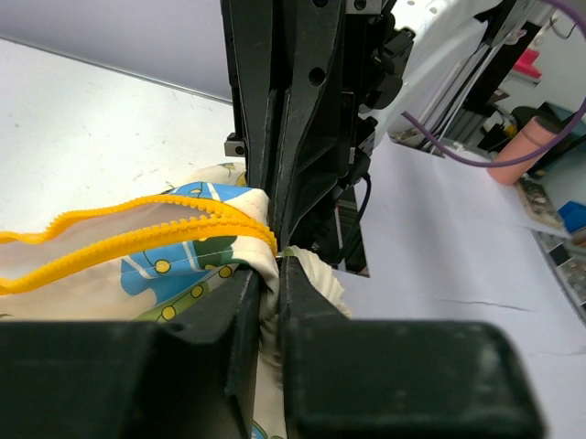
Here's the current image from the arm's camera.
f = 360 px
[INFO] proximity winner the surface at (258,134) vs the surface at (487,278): the surface at (258,134)
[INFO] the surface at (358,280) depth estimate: 459 millimetres
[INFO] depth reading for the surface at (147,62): 639 millimetres
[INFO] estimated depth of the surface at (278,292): 123 millimetres
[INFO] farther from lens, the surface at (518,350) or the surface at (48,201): the surface at (518,350)
